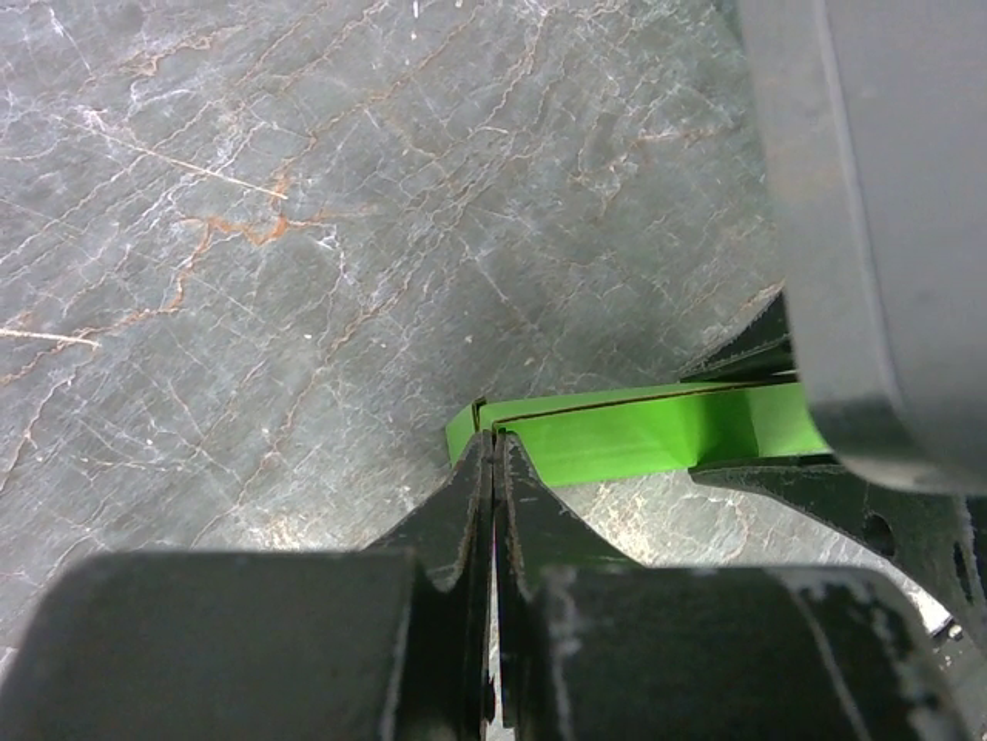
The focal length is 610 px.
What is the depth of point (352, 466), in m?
0.232
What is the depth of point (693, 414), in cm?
16.8
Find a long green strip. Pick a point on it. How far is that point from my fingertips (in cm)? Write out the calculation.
Where the fingertips would meet: at (493, 451), depth ≈ 14.9 cm
Long green strip: at (583, 439), depth ≈ 16.2 cm
Ahead = object depth − fingertip depth = 16.2 − 14.9 = 1.3 cm
Right of the fingertips ≈ 2.4 cm
Down from the fingertips ≈ -0.1 cm
Distance = √(ahead² + right² + down²) = √(1.3² + 2.4² + (-0.1)²) = 2.7 cm
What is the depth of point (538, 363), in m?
0.249
